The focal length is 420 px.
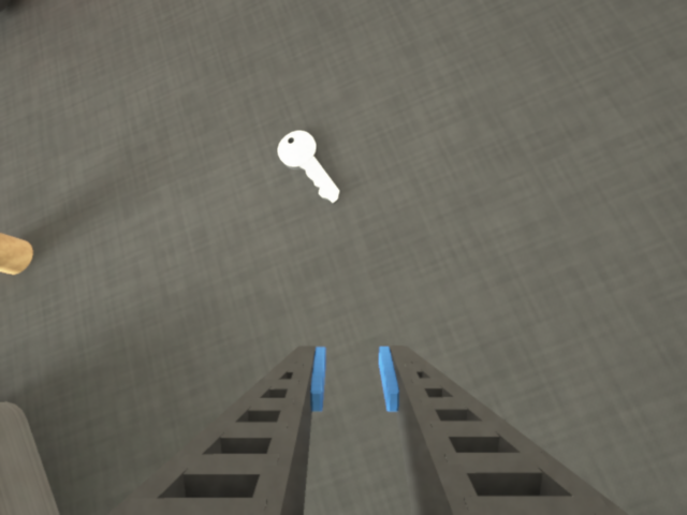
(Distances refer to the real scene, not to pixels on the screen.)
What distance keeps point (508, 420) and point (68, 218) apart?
242 mm

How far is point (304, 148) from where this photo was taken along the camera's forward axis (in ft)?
0.688

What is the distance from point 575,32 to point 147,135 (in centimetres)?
22.7

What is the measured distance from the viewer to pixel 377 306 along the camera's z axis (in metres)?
0.187

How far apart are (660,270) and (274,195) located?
171 millimetres

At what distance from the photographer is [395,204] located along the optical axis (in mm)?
197

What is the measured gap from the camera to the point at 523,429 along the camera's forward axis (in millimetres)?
164

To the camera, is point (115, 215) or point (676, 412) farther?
point (115, 215)

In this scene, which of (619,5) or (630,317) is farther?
(619,5)

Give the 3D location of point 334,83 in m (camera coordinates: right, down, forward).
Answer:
(-0.005, -0.092, 0.221)

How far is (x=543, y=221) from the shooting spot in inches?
7.18

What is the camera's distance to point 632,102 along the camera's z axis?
188 mm

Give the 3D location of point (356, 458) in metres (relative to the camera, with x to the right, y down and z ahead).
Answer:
(0.005, 0.083, 0.172)

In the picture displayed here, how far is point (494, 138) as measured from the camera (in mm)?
196

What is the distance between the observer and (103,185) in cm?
23.2

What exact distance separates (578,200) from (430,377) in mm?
139

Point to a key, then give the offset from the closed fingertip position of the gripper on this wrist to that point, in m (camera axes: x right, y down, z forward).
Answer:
(307, 162), offset (-0.020, -0.071, 0.104)
